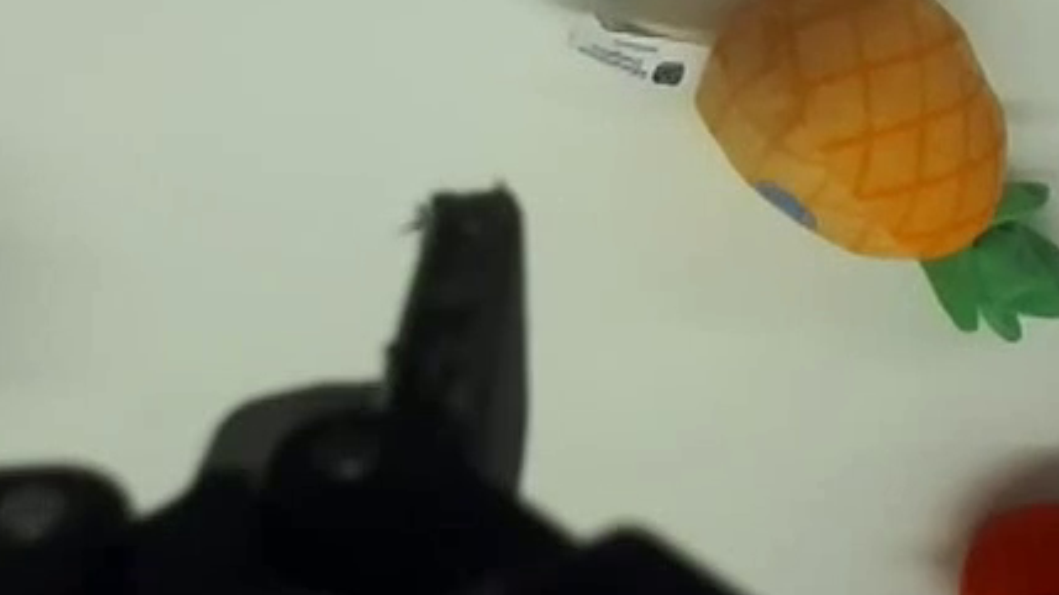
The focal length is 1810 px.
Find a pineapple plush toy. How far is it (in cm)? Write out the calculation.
Location: (850, 112)
Endpoints: (793, 218), (1001, 109)
Size in the image = sqrt((1001 - 793)**2 + (218 - 109)**2) = 235 px
Real size ~ 7.1 cm
Depth = focal length * real size / size in the image = 1810 * 7.1 / 235 = 54.7 cm
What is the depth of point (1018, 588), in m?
0.669
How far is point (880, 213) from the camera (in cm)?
53.7
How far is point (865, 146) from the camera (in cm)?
52.8
